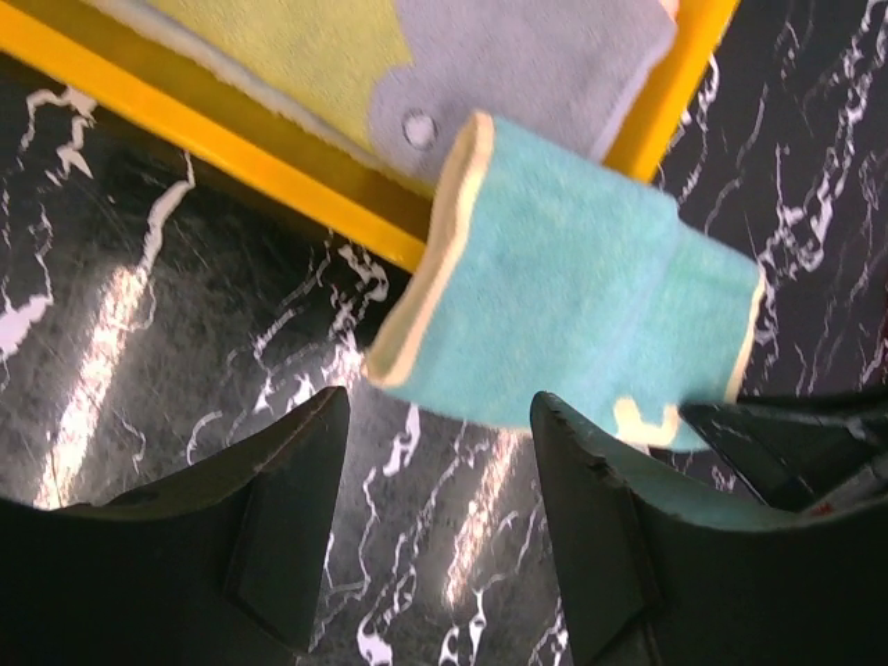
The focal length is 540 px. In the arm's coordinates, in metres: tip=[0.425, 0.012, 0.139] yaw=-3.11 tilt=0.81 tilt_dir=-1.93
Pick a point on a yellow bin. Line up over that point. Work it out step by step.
Yellow bin: pixel (153, 86)
Going straight down, the gripper lands at: (392, 376)
Gap right in the picture ≈ -0.075 m
Gap up in the picture ≈ 0.100 m
Picture right, in the arm's axes = (cos(yaw), sin(yaw)) = (cos(-3.11), sin(-3.11)) = (-1.000, -0.032)
Picture up, in the arm's axes = (-sin(yaw), cos(yaw)) = (0.032, -1.000)
Move = gap right · picture right + gap up · picture up = -0.075 · (-1.000, -0.032) + 0.100 · (0.032, -1.000) = (0.078, -0.098) m
Target = tip + move = (0.425, 0.012) + (0.078, -0.098) = (0.503, -0.086) m
Length of the move = √(0.078² + (-0.098)²) = 0.125 m
Lined up before the move (within 0.02 m)? 0.125 ≥ 0.02, so no
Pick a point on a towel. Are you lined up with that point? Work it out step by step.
Towel: pixel (562, 280)
Going straight down, the gripper lands at: (392, 376)
Gap right in the picture ≈ 0.071 m
Gap up in the picture ≈ 0.034 m
Picture right, in the arm's axes = (cos(yaw), sin(yaw)) = (cos(-3.11), sin(-3.11)) = (-1.000, -0.032)
Picture up, in the arm's axes = (-sin(yaw), cos(yaw)) = (0.032, -1.000)
Move = gap right · picture right + gap up · picture up = 0.071 · (-1.000, -0.032) + 0.034 · (0.032, -1.000) = (-0.070, -0.036) m
Target = tip + move = (0.425, 0.012) + (-0.070, -0.036) = (0.355, -0.024) m
Length of the move = √((-0.070)² + (-0.036)²) = 0.079 m
Lined up (within 0.02 m)? 0.079 ≥ 0.02, so no
